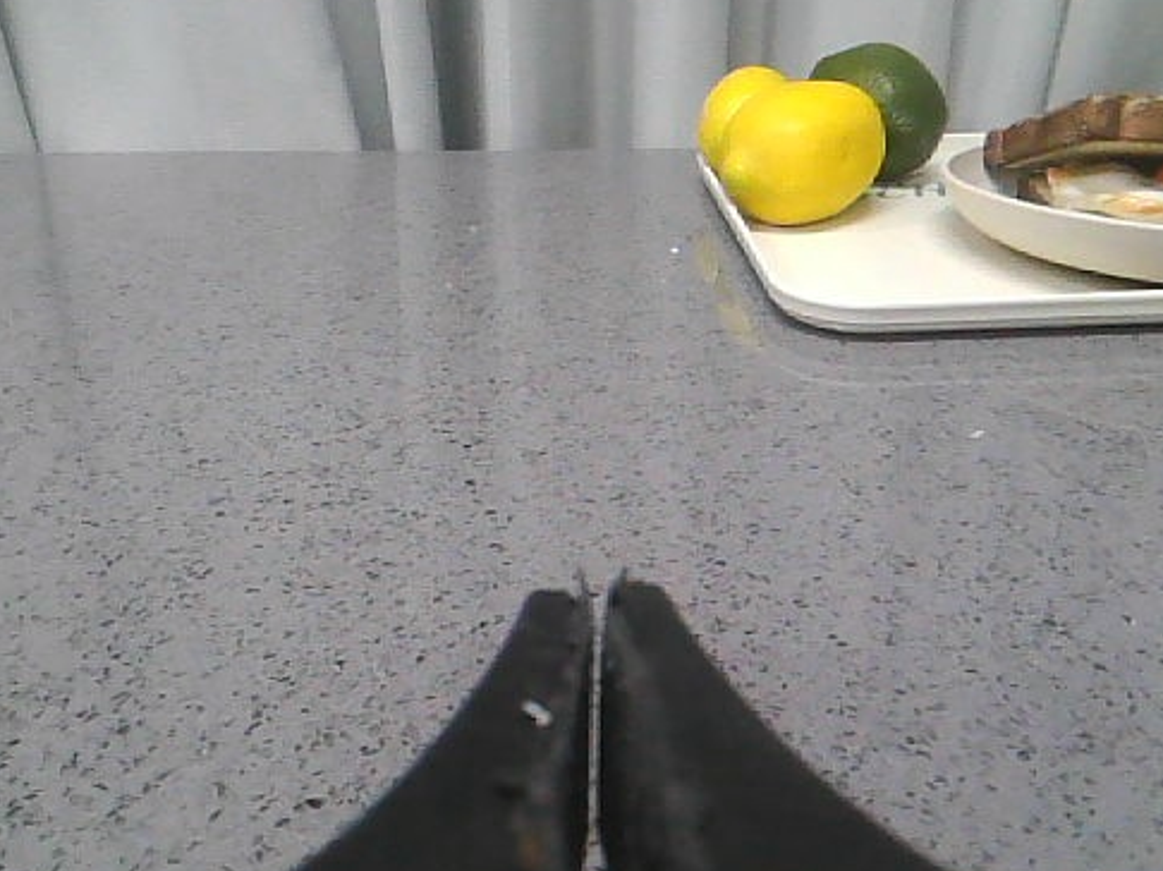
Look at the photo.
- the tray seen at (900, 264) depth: 19.0 inches.
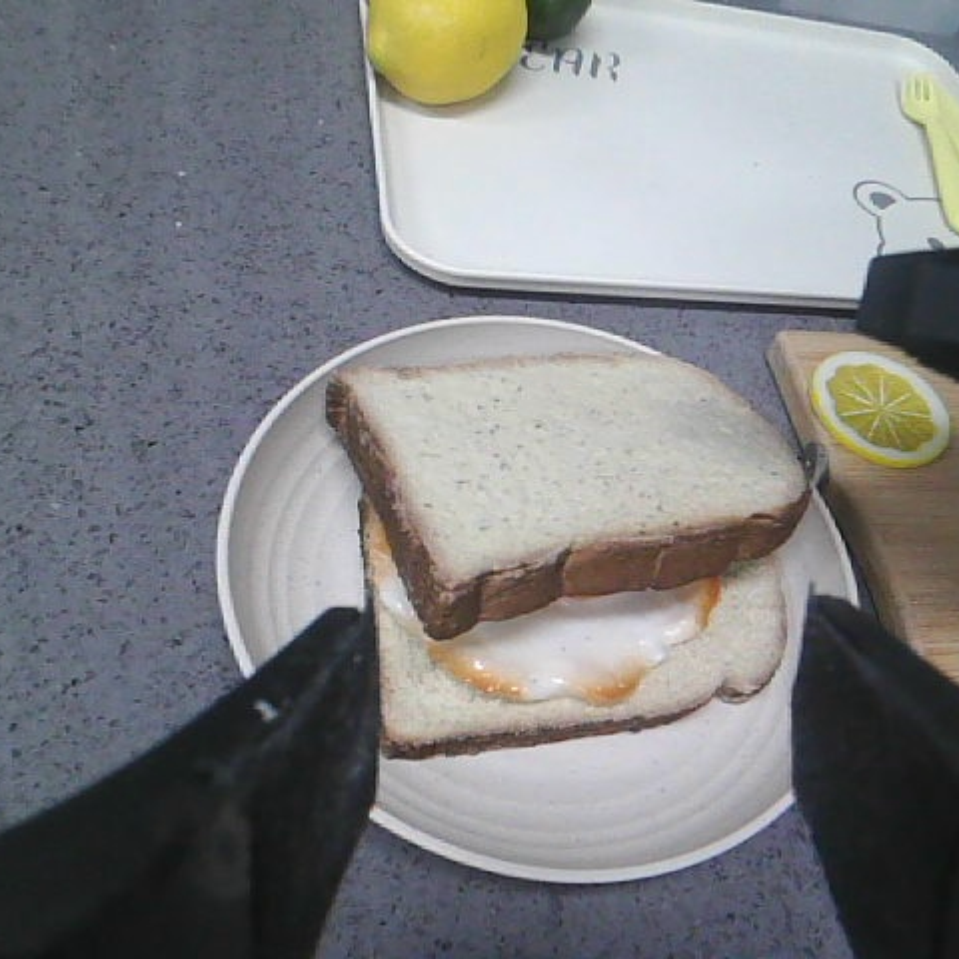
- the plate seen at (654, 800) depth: 11.0 inches.
